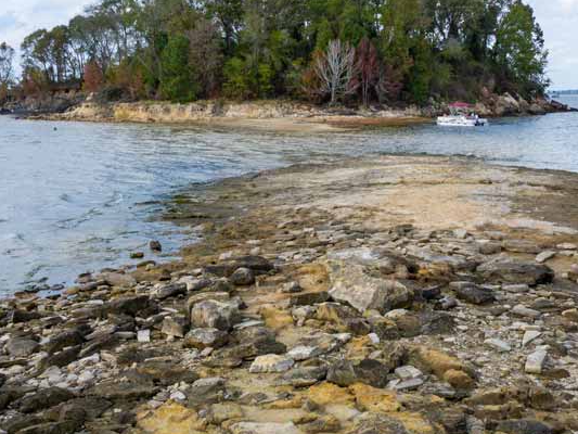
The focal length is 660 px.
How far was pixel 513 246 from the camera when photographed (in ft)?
44.6

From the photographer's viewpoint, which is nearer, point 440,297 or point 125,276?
point 440,297

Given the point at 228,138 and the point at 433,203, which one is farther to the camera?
the point at 228,138

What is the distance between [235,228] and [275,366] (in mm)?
9825

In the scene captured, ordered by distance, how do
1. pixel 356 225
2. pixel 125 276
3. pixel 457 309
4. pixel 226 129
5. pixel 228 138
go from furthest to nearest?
pixel 226 129 → pixel 228 138 → pixel 356 225 → pixel 125 276 → pixel 457 309

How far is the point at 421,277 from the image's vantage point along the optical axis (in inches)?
424

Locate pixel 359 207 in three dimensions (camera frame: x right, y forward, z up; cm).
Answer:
(207, 1897, 27)

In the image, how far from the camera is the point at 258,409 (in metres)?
6.40

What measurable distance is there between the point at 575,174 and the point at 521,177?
310cm

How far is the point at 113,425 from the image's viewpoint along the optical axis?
6.28 m

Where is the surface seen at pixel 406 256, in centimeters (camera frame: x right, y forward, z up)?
(214, 1178, -72)

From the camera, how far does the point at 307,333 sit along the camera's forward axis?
8.58m

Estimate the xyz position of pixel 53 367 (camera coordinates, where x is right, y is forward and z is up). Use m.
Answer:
(-2.75, 8.11, -1.78)

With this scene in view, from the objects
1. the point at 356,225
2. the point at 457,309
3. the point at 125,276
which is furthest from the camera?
the point at 356,225

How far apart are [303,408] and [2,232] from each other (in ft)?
46.2

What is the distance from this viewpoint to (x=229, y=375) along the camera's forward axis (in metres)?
7.36

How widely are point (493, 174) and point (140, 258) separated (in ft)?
56.3

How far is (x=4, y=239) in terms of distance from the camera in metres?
17.3

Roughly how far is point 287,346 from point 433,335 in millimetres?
1866

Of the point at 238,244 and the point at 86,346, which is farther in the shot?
the point at 238,244

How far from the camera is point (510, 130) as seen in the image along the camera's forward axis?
203ft

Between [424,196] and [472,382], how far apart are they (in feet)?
47.0

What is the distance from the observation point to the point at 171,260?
1406 cm
